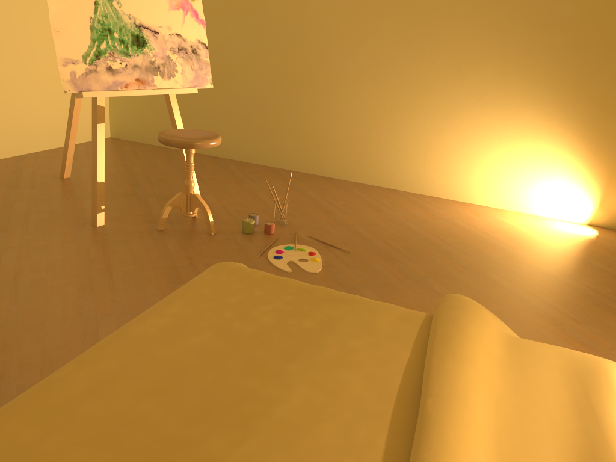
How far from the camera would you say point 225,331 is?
133 centimetres

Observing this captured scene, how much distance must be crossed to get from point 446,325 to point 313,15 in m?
3.46

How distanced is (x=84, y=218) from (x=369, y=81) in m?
2.34

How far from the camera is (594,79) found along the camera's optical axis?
11.8 ft

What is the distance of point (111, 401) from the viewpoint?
1.05 m

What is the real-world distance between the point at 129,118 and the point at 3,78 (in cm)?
122

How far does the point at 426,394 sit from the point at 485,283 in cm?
184

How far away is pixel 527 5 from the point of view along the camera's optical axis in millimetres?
3627

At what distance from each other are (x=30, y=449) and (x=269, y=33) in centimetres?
398

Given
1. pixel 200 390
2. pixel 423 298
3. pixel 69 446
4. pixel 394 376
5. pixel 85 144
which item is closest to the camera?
pixel 69 446

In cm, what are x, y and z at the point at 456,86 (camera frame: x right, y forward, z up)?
(110, 395, 107)

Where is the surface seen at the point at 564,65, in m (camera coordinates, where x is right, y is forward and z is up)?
(1.76, 3.65, 1.13)

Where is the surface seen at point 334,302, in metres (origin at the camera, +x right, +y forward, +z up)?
(0.08, 1.52, -0.20)

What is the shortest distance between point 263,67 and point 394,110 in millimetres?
1172

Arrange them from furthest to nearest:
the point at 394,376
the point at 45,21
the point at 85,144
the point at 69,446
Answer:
the point at 85,144 > the point at 45,21 > the point at 394,376 > the point at 69,446

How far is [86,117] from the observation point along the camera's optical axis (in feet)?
16.2

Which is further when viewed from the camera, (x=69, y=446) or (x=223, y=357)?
(x=223, y=357)

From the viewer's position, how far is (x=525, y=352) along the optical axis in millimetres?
1360

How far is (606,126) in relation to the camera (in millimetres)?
3668

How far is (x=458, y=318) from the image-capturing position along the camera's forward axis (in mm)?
1359

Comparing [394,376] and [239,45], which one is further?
[239,45]

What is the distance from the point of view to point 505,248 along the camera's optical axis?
3284mm

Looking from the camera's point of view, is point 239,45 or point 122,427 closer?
point 122,427
